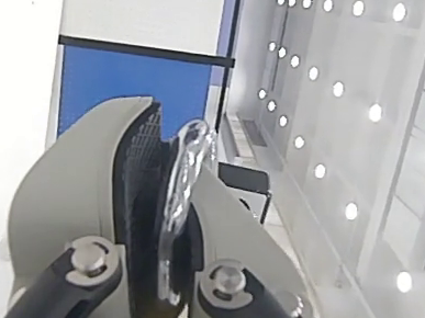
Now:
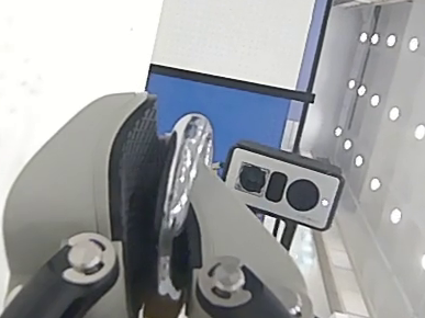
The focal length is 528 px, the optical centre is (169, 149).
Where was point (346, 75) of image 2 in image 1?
[266, 38]
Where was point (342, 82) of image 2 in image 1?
[262, 45]
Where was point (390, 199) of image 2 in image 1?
[313, 155]
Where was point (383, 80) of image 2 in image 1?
[302, 41]
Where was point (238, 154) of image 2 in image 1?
hidden
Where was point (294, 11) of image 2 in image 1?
out of view
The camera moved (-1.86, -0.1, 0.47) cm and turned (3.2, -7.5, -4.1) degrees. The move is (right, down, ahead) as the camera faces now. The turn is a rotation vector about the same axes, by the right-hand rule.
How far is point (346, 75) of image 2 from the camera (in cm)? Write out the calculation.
Same point in image 1: (266, 38)
Lens distortion: small
Corrected for the turn = (266, 38) rotated by (-3.2, 7.5, 4.1) degrees = (345, 75)
Disparity in x = 345 - 346 = -1 px, too small to triangulate
Depth ≈ 694.9 cm
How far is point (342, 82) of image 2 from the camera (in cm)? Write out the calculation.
Same point in image 1: (262, 45)
Lens distortion: small
Corrected for the turn = (262, 45) rotated by (-3.2, 7.5, 4.1) degrees = (341, 82)
Disparity in x = 341 - 342 = -1 px, too small to triangulate
Depth ≈ 697.5 cm
